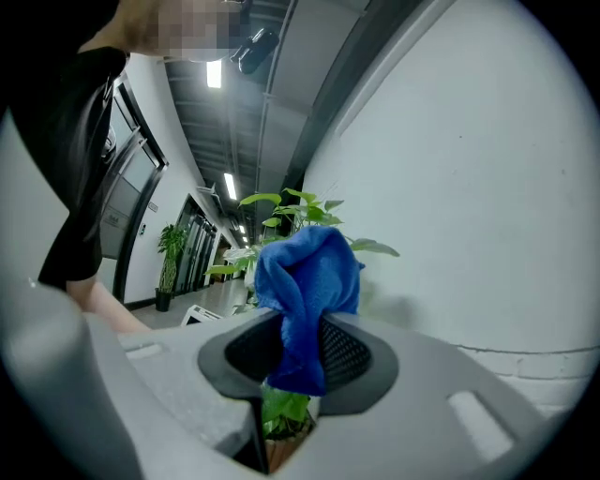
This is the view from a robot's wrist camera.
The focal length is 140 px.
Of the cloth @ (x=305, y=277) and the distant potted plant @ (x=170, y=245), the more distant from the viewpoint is the distant potted plant.
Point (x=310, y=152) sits 239 cm from the camera.
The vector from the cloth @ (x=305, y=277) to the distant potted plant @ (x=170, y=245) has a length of 305 cm.
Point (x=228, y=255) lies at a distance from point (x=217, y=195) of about 402 cm.
